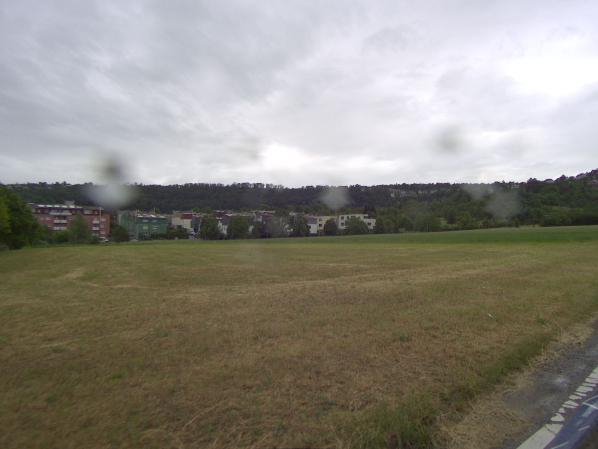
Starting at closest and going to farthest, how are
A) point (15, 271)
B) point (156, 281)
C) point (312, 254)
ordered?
point (156, 281), point (15, 271), point (312, 254)

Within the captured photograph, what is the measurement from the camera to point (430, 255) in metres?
19.2

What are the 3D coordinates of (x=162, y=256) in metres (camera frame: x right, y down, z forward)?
(-7.98, 1.77, 21.69)

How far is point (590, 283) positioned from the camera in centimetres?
929

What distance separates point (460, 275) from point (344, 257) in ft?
29.2

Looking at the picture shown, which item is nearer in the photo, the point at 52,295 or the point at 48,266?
the point at 52,295

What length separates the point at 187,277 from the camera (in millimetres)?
11215

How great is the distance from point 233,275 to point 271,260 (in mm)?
5437

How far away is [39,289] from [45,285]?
2.77 feet

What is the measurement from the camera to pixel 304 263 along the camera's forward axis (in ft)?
50.4

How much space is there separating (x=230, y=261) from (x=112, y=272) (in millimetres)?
5226

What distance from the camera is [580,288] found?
836 centimetres

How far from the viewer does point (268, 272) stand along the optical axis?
40.0 feet

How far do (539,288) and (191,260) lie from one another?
47.2 ft

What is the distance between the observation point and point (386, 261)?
15784 mm

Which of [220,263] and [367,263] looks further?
[220,263]

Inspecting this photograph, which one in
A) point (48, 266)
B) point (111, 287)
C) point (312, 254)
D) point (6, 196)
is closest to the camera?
point (111, 287)

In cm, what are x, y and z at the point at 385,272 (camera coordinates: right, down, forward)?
(267, 142, 1142)

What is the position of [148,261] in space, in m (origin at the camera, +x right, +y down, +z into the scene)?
(-7.08, 1.67, 17.48)

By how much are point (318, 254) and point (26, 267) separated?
1364 cm

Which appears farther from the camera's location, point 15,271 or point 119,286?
point 15,271

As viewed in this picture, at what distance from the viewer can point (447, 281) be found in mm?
9633

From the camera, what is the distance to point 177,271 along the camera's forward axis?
13014mm
